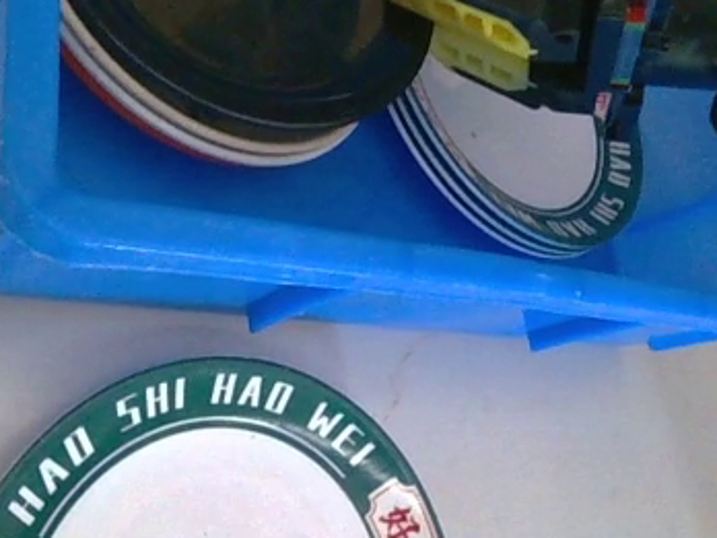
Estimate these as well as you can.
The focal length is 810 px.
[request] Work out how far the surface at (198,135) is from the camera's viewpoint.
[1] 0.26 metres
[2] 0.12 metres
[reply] 1
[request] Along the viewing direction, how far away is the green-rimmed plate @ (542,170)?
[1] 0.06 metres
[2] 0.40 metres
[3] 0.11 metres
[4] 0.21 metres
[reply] 2
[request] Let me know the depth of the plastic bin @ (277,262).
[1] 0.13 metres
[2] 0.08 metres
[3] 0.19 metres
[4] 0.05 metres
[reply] 3
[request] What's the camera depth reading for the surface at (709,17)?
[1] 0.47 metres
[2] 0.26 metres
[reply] 2
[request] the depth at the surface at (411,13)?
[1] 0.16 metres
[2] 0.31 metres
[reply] 2
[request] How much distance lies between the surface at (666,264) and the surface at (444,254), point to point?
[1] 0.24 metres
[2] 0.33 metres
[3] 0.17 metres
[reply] 1
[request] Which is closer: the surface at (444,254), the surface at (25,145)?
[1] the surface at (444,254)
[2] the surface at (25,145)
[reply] 2
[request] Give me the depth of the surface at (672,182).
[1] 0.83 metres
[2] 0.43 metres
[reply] 2
